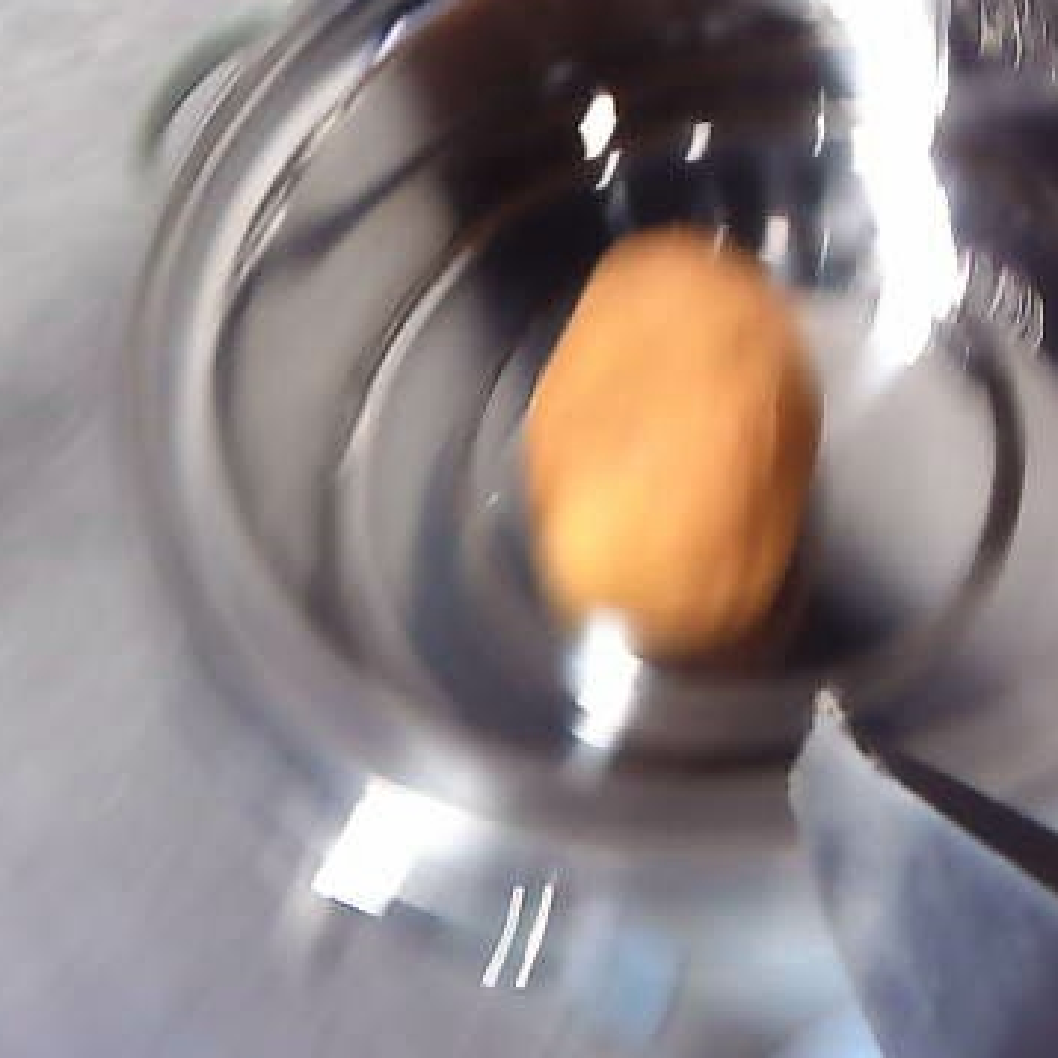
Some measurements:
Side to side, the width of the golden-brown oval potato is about 0.062 m.
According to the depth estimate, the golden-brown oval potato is 0.274 m from the camera.
